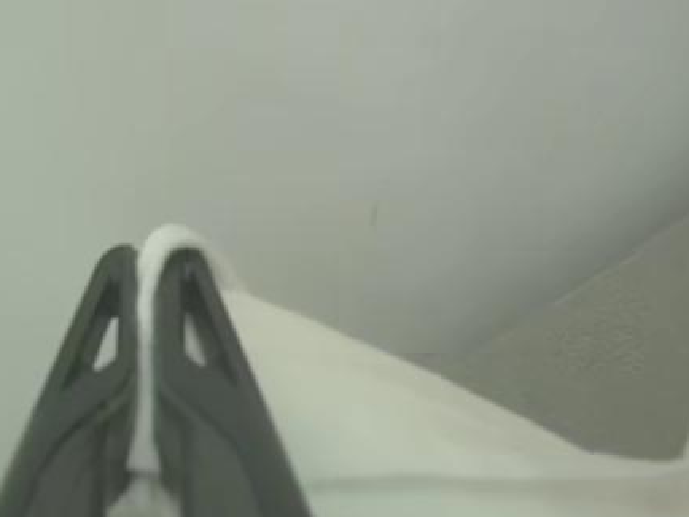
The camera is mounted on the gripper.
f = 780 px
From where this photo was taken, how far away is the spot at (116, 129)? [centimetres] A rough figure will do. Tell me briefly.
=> The range from the camera to the spot at (116, 129) is 37 centimetres.
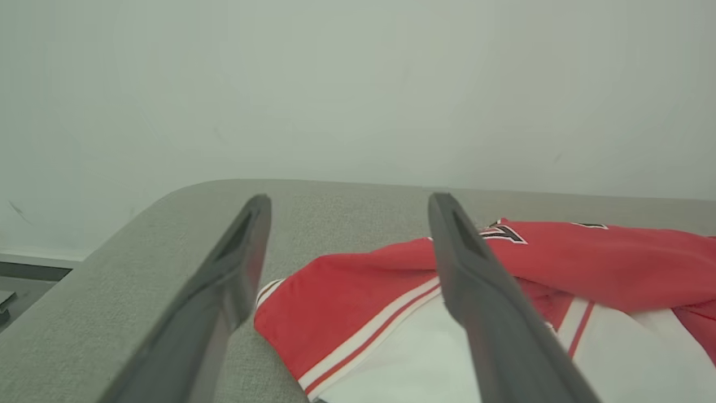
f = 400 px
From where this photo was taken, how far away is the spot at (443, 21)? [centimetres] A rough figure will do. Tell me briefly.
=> The range from the camera to the spot at (443, 21) is 58 centimetres.
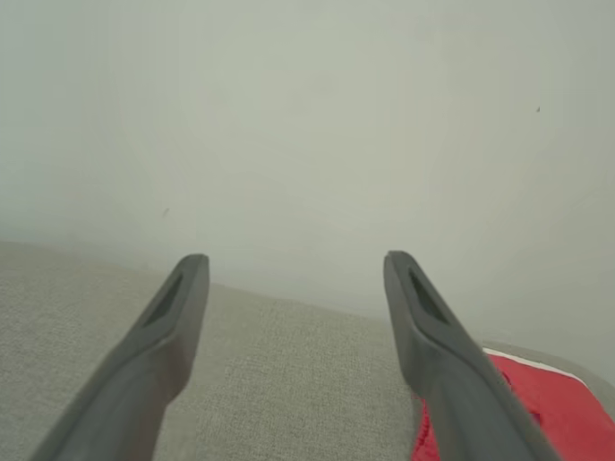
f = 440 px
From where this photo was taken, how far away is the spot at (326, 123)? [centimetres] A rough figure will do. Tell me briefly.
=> The range from the camera to the spot at (326, 123) is 48 centimetres.
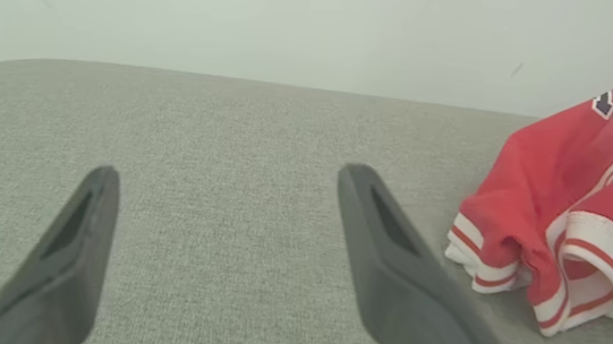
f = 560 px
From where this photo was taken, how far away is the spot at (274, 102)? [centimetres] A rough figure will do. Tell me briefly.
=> The range from the camera to the spot at (274, 102) is 45 centimetres.
